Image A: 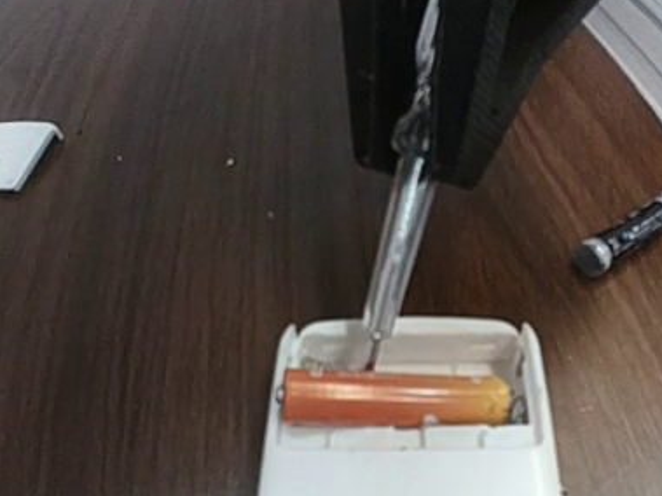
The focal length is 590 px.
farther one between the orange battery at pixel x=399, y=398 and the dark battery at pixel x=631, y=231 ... dark battery
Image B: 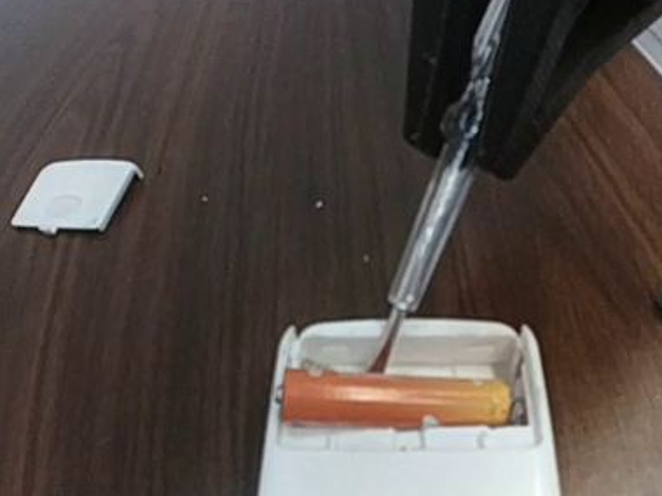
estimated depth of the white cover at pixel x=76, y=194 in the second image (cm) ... 20
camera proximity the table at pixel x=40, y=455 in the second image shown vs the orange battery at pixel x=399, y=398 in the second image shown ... orange battery
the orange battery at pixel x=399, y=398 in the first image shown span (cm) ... 4
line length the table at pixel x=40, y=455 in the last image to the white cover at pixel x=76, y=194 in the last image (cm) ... 11
